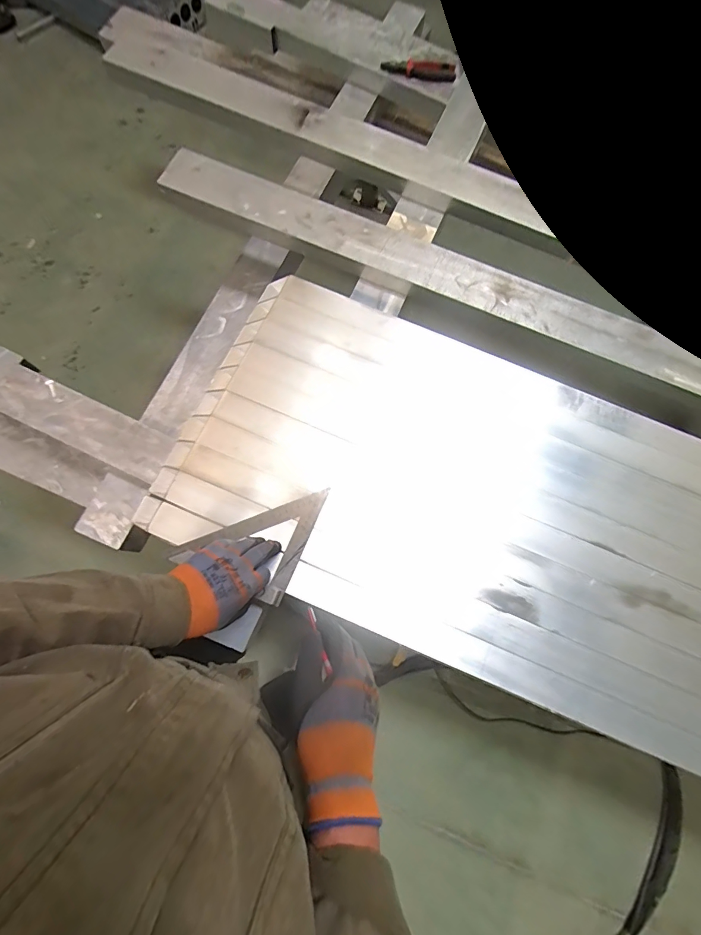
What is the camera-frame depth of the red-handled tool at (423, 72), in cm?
107.7
